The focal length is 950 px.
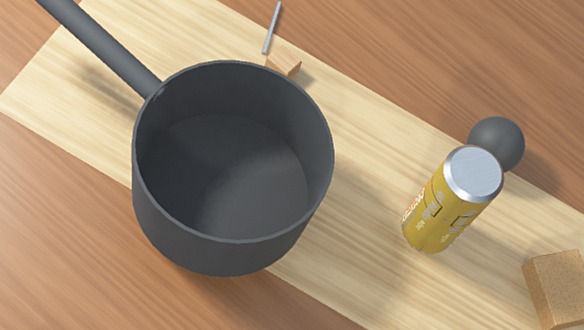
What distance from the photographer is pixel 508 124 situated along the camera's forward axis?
90.0cm

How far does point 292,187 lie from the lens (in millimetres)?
889

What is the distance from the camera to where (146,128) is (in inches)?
32.86

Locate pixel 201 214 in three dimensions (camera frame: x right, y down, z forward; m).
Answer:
(-0.082, 0.045, 0.862)

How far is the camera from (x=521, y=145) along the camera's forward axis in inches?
35.42

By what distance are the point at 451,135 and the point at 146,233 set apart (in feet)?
1.055

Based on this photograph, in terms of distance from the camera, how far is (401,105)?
955 mm

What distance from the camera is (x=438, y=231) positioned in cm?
83.7

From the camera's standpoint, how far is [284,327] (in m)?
0.837

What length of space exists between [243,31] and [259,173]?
6.24 inches

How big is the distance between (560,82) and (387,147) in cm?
21.7

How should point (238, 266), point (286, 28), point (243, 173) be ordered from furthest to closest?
point (286, 28) → point (243, 173) → point (238, 266)

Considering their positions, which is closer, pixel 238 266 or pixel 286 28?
pixel 238 266

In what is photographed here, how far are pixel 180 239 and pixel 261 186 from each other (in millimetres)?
128

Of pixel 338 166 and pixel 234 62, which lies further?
pixel 338 166

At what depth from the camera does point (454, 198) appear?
0.779 m

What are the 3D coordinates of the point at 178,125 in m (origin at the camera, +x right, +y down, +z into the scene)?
(-0.106, -0.037, 0.895)
